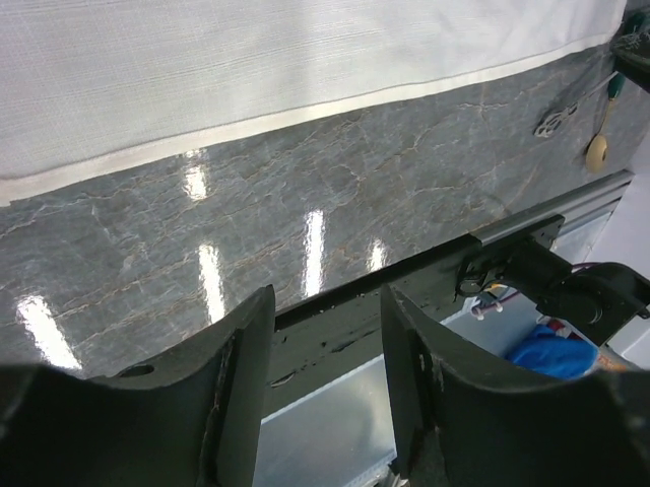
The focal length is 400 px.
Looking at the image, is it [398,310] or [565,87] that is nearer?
[398,310]

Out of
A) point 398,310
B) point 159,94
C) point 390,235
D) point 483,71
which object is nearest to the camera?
point 398,310

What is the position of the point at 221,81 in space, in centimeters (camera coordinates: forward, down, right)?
(19.0, -7.9, -5.2)

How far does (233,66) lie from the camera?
0.189 m

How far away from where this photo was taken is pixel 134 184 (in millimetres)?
194

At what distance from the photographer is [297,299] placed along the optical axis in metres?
0.317

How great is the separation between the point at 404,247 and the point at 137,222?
0.231 m

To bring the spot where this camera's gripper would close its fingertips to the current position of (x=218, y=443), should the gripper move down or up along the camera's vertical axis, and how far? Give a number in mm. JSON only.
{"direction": "down", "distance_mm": 21}

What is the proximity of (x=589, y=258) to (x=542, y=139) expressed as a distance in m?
0.441

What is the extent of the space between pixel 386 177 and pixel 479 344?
1.499 ft

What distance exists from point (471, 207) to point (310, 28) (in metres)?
0.256

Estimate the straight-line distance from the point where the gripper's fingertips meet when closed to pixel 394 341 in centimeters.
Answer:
3.7

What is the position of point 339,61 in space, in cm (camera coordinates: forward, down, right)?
(22.0, -10.2, 0.5)

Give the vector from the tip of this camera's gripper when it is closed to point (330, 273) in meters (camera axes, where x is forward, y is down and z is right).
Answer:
(0.173, 0.004, 0.002)

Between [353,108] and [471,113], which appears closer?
[353,108]

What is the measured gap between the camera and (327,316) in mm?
353

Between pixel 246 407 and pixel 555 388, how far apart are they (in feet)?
0.260

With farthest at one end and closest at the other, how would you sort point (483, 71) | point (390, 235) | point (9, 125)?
point (390, 235), point (483, 71), point (9, 125)

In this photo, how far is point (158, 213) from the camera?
210 millimetres

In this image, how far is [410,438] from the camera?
9.5 centimetres

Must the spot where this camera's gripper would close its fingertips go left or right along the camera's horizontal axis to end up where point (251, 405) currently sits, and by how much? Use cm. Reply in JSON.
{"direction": "left", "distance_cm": 2.0}

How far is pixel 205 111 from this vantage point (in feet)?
0.634

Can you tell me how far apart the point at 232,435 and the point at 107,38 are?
0.514 feet

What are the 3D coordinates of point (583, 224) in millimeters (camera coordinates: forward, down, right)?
(616, -32, 395)

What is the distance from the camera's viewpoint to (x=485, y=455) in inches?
2.23

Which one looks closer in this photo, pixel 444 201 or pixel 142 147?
pixel 142 147

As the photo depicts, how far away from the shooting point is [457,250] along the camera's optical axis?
1.389ft
